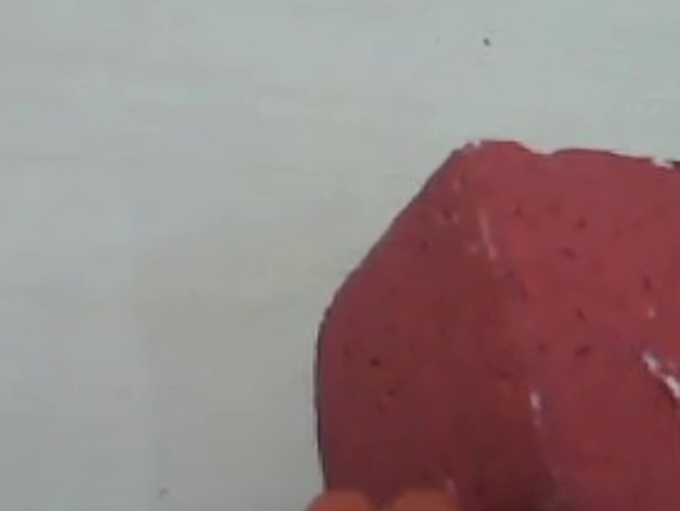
In this image, the surface at x=78, y=189 is behind the surface at x=477, y=370 by roughly 4 cm.
Along the viewing axis, the surface at x=438, y=58 lies beyond the surface at x=207, y=241 by 4 cm.
Of the surface at x=259, y=435 and the surface at x=457, y=45, the camera is closer to the surface at x=259, y=435.
